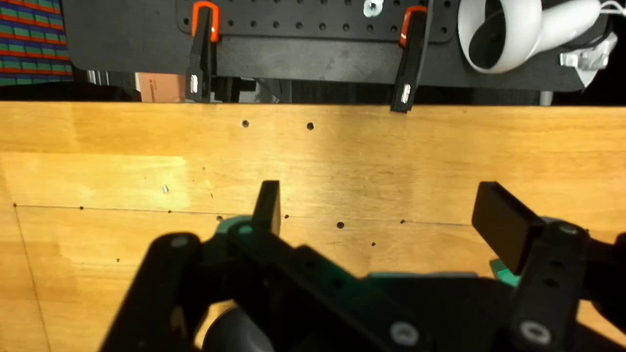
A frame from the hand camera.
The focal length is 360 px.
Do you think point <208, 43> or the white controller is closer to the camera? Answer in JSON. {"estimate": "white controller"}
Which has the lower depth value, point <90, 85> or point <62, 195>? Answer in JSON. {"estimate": "point <62, 195>"}
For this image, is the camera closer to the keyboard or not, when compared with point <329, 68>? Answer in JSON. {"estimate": null}
